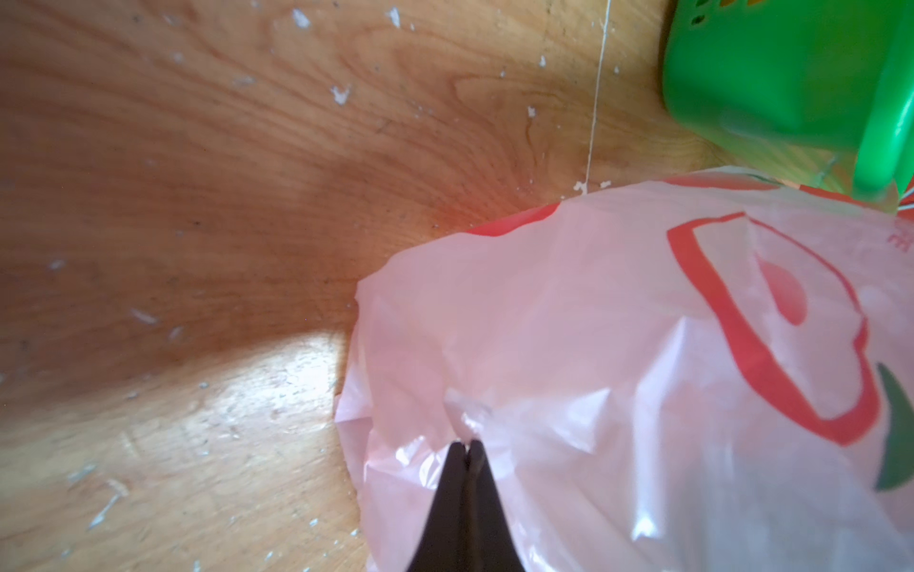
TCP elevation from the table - 4.8 cm
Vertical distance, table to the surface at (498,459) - 5.0 cm
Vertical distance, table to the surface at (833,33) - 7.3 cm
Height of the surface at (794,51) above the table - 6.2 cm
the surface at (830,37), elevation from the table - 7.2 cm
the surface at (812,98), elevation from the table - 7.1 cm
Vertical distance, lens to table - 10.6 cm
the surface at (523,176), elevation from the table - 0.0 cm
